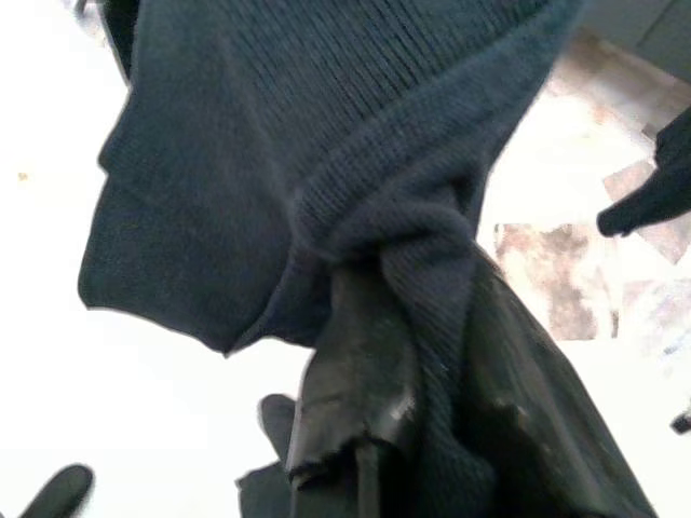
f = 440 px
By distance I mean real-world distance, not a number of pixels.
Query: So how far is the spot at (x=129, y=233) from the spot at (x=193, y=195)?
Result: 1.0 inches
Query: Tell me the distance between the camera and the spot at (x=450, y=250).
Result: 2.4 inches
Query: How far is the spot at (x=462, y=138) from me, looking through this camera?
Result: 2.4 inches
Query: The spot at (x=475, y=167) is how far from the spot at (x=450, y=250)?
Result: 0.5 inches
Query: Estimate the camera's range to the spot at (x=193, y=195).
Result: 4.6 inches
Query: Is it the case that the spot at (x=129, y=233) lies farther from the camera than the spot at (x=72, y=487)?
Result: nope
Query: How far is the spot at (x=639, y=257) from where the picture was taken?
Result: 40.1 inches
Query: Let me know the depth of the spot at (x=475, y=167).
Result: 2.5 inches
